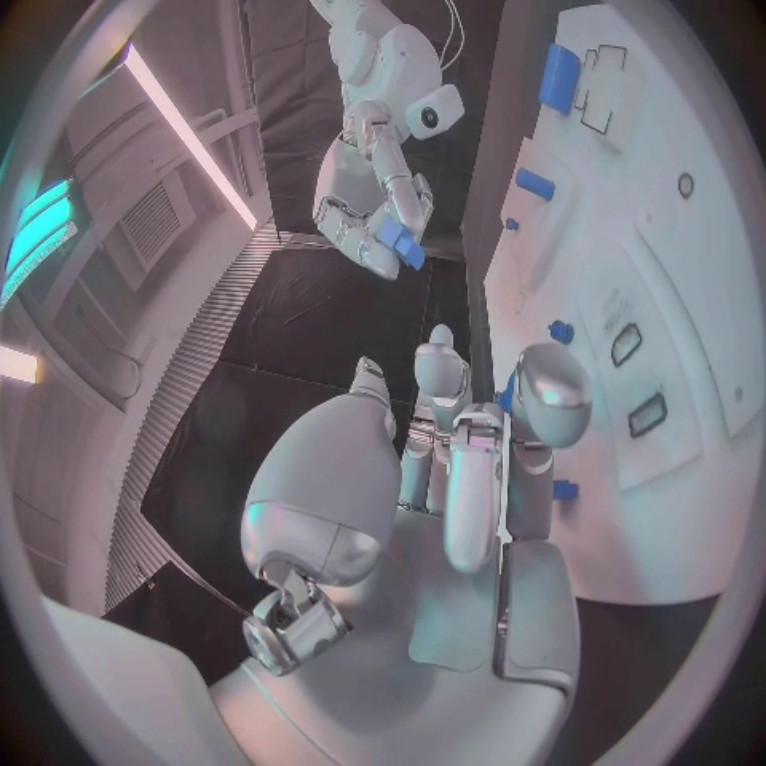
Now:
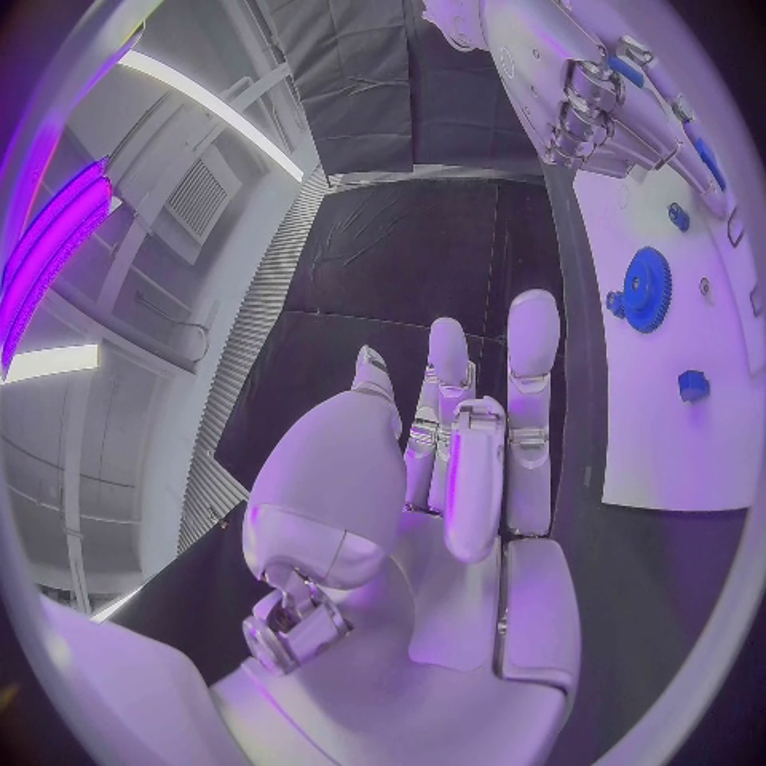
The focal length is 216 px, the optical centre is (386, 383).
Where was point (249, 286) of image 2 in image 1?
[188, 328]
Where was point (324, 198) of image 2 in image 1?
[273, 253]
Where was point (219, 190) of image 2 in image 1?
[173, 219]
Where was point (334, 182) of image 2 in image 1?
[284, 238]
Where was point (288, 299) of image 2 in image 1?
[225, 349]
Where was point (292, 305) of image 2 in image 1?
[229, 357]
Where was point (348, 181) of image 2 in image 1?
[297, 240]
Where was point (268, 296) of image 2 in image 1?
[206, 342]
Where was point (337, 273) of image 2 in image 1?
[276, 332]
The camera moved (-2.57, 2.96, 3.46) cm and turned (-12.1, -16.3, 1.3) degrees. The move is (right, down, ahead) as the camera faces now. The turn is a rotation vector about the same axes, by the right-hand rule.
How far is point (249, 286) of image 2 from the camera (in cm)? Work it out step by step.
Same point in image 1: (188, 328)
Lens distortion: too large to triangulate
Depth: about 149.3 cm
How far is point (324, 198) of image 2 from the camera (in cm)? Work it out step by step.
Same point in image 1: (273, 253)
Lens distortion: too large to triangulate
Depth: about 140.5 cm
